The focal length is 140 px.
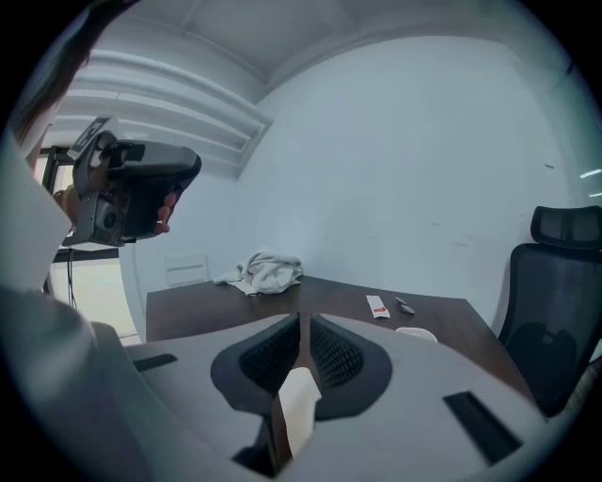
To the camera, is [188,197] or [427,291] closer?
[427,291]

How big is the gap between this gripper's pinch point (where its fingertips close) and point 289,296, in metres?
0.521

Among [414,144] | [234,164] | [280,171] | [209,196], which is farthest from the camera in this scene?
[234,164]

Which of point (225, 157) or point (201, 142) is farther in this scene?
point (225, 157)

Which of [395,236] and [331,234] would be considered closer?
[395,236]

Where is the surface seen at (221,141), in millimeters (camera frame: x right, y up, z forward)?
(-905, 1125, 1268)

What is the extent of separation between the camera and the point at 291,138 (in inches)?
38.37

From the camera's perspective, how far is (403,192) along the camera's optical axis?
22.55 inches

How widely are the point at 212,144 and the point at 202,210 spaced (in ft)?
2.446

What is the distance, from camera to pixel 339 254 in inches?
30.64

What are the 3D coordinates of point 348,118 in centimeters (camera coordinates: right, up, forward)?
(28.2, 77.1, 69.6)

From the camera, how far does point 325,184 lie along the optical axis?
2.672 ft

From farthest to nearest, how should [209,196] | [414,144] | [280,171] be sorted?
[209,196], [280,171], [414,144]

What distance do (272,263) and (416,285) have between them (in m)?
0.675

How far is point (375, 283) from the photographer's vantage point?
0.660 metres

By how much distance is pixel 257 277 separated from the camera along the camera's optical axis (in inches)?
23.89

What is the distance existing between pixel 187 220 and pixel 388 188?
154.4cm

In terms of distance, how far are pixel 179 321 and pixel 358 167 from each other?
101.9 centimetres

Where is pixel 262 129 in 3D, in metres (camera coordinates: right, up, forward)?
(-0.403, 1.144, 1.193)

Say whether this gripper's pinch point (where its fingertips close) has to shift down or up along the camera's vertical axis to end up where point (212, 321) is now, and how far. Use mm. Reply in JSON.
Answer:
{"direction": "down", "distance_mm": 191}

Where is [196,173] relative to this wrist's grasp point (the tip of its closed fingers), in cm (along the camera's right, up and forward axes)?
(-10.6, 12.6, 1.5)

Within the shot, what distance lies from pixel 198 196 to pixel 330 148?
124.5 centimetres

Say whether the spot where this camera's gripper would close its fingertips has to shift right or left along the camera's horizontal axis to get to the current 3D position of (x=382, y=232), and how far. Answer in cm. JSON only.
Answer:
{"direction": "right", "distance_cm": 39.3}

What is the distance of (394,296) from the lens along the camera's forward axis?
55.1 centimetres

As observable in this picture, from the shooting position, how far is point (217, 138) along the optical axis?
1.222 meters

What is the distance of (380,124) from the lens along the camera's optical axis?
0.596 m

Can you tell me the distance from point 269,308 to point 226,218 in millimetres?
1255
